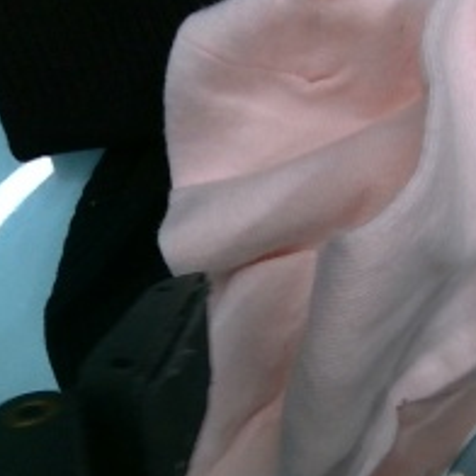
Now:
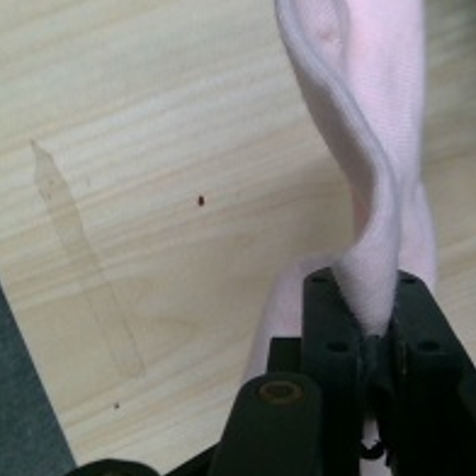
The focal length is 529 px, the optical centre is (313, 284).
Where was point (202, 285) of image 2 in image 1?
out of view
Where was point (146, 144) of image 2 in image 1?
out of view
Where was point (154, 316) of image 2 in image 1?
out of view
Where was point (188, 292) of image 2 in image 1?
out of view
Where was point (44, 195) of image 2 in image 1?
out of view
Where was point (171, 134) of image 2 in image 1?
out of view
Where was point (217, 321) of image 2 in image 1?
out of view
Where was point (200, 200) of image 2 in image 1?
out of view
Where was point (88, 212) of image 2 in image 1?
out of view
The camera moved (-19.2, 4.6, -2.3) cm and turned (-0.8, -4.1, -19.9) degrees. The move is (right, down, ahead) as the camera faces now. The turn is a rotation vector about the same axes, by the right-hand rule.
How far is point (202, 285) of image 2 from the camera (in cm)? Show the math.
In image 1: out of view, so can't triangulate
Estimated depth ~ 18.6 cm
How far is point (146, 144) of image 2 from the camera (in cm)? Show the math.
In image 1: out of view, so can't triangulate
Estimated depth ~ 18.4 cm
